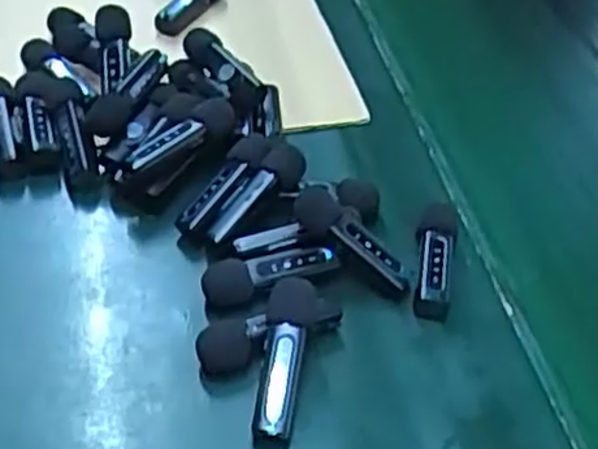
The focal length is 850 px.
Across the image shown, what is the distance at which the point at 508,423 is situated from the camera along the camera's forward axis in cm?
35.5

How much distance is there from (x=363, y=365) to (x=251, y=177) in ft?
0.349

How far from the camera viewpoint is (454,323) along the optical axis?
387 millimetres

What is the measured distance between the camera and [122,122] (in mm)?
446

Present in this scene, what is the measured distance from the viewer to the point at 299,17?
577mm

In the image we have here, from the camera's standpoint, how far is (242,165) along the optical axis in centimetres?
41.5

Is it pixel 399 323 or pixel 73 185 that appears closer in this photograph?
pixel 399 323

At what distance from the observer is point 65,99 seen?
441 millimetres

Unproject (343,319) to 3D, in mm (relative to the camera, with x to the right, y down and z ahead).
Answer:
(20, 42, 378)

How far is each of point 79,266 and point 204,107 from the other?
0.104 m

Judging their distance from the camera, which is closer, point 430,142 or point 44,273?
point 44,273

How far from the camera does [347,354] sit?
1.202 feet

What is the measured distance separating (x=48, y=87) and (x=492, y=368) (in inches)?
10.60

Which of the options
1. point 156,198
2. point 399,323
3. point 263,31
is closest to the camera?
point 399,323

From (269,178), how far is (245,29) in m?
0.195

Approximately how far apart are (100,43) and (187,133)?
8.8 centimetres

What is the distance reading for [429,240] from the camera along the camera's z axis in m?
0.408

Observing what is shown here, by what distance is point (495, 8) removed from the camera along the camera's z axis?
153.3 cm

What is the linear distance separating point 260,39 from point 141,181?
0.193 m

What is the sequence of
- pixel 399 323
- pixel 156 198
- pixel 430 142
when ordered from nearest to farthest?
pixel 399 323
pixel 156 198
pixel 430 142

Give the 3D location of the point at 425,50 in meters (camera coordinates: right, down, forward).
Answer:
(0.244, -0.336, 1.619)

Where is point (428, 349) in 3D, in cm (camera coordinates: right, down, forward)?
(5.7, 5.5, 37.7)

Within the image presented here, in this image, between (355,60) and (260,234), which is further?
(355,60)
